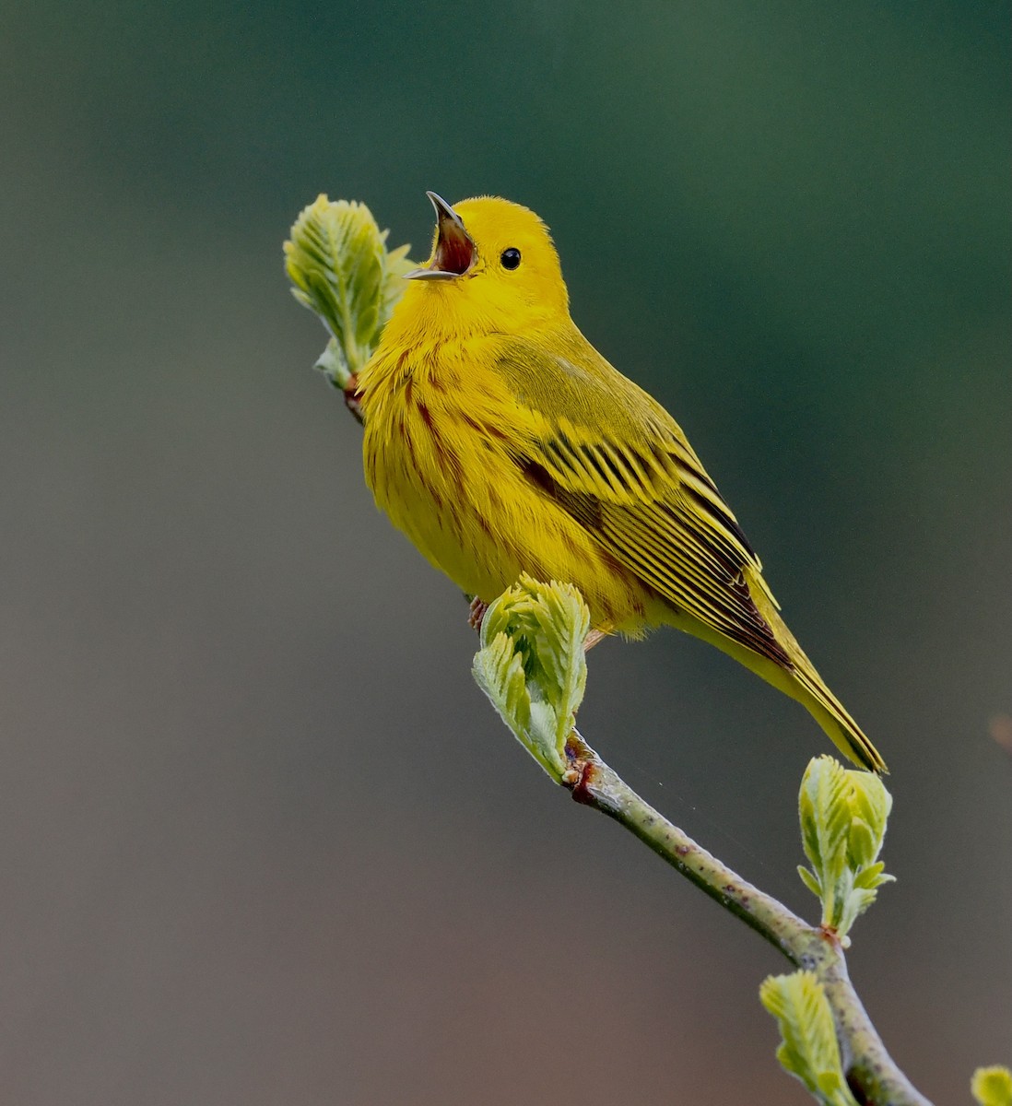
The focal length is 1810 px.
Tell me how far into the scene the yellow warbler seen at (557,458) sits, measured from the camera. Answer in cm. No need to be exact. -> 31 cm
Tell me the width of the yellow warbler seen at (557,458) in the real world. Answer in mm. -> 45 mm
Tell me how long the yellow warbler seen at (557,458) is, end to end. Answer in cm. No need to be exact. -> 11 cm
